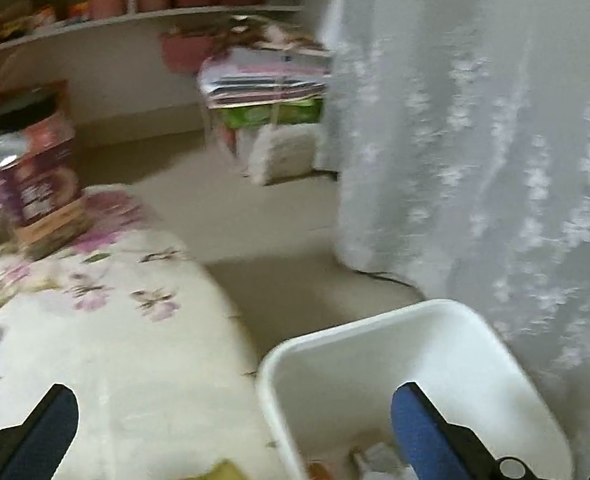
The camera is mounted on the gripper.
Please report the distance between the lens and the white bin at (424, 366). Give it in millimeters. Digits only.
395

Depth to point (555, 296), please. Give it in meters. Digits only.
0.378

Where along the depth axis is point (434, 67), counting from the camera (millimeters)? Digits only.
486

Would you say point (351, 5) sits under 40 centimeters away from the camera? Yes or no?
No.

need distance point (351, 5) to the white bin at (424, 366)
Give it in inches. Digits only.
27.4

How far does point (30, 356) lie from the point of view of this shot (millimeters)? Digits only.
255

